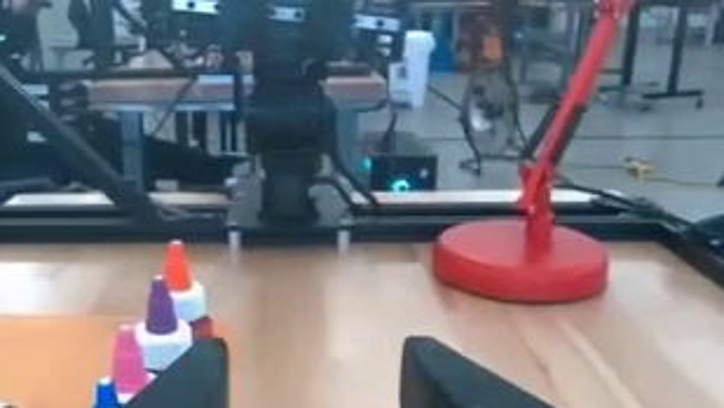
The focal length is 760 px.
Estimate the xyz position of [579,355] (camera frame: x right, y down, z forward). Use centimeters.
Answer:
(14.9, 10.6, 54.8)

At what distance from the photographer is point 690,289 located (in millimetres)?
672

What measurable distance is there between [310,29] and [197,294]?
0.825 feet

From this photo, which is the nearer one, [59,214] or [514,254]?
[514,254]

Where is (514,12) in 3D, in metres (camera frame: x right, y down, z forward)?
(0.871, -1.112, 4.709)

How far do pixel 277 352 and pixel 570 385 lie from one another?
19.5 centimetres

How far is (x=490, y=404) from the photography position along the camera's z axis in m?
0.085

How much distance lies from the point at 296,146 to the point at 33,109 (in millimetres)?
255

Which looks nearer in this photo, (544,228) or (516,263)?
(516,263)

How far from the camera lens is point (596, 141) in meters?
4.835

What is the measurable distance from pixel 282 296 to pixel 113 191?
9.01 inches

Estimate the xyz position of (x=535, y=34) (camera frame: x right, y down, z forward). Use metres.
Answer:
(0.993, -0.987, 4.713)

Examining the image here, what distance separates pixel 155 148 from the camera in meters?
2.106

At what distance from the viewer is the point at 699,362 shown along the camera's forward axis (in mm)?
544

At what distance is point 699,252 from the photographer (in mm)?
724

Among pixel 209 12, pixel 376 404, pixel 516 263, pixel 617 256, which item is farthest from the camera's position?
pixel 617 256

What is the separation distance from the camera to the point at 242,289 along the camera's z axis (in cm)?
64.1

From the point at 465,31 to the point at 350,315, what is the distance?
4.256 metres

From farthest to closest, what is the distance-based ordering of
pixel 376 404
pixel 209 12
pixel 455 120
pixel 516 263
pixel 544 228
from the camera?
pixel 455 120
pixel 544 228
pixel 516 263
pixel 209 12
pixel 376 404

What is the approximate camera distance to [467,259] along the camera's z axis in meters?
0.656

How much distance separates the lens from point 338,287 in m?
0.654

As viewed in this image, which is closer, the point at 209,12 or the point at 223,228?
the point at 209,12

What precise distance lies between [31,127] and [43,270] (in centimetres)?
14.2
